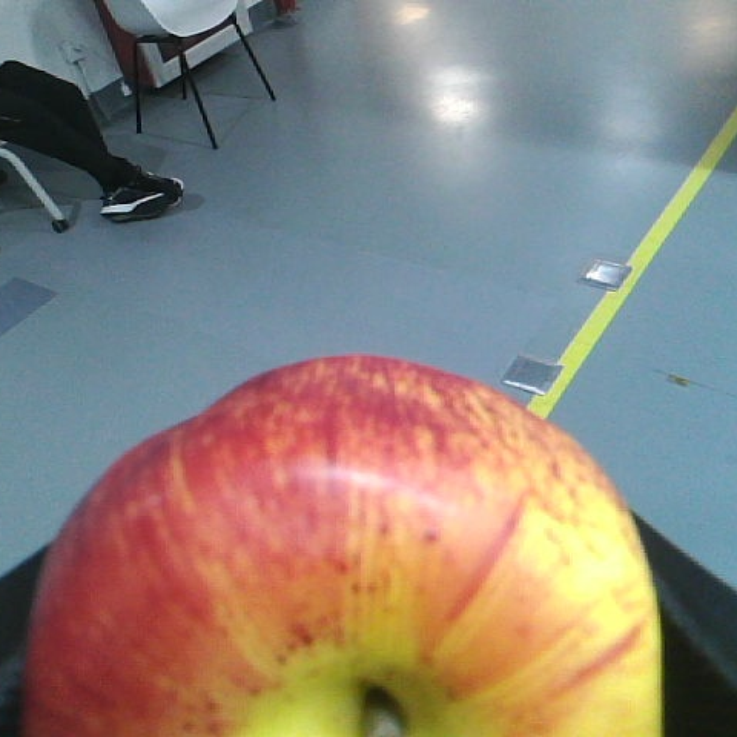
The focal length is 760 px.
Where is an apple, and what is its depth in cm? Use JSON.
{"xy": [341, 524], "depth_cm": 7.7}
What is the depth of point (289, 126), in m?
3.216
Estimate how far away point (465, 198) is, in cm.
253.0
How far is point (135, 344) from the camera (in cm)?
223.5
